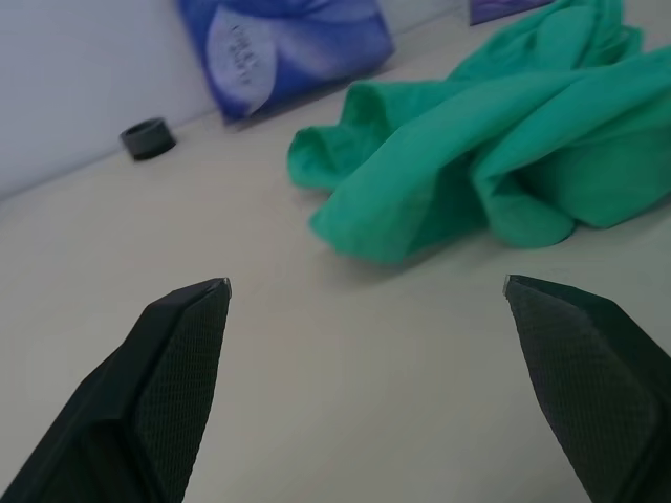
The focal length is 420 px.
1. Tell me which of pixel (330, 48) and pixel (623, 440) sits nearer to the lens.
pixel (623, 440)
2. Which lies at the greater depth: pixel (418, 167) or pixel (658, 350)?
pixel (418, 167)
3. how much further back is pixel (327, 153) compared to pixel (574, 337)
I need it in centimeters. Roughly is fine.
roughly 22 centimetres
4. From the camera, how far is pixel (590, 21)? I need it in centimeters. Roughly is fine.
roughly 27 centimetres
